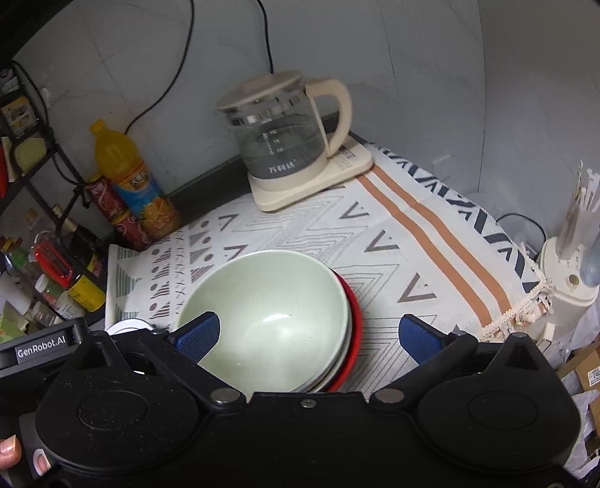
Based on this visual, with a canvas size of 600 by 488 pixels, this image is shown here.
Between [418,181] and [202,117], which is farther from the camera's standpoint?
[202,117]

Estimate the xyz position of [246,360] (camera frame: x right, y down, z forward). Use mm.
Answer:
(-60, 107, 244)

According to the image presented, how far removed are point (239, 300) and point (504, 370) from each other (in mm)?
247

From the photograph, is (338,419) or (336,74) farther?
(336,74)

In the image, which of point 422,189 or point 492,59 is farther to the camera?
point 492,59

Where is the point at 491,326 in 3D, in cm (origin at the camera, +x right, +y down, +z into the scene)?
(19.8, 8.5, 24.7)

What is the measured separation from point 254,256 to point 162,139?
39.7 centimetres

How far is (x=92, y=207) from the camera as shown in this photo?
45.3 cm

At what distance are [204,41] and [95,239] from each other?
447 mm

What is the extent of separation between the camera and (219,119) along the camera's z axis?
50.2cm

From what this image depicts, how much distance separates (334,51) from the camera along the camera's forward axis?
0.484m

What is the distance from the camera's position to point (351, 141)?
505 millimetres

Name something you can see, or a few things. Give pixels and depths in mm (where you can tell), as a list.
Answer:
- cream appliance [570,270]
- orange juice bottle [128,180]: 412 mm

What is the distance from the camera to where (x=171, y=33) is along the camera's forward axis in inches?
13.63

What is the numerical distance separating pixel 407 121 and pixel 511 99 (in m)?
0.382

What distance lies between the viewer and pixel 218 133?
1.702 feet

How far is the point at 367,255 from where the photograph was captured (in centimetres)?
34.7

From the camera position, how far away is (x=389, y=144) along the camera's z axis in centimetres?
69.3
